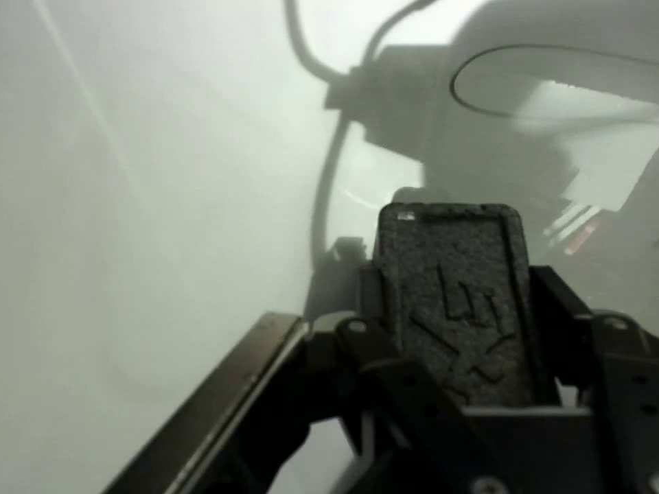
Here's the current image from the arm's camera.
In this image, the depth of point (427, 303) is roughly 6 inches.
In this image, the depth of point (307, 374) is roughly 5 inches.
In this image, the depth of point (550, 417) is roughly 4 inches.
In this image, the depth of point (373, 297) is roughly 6 inches.
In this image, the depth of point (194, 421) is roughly 4 inches.
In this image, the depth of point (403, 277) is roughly 6 inches.
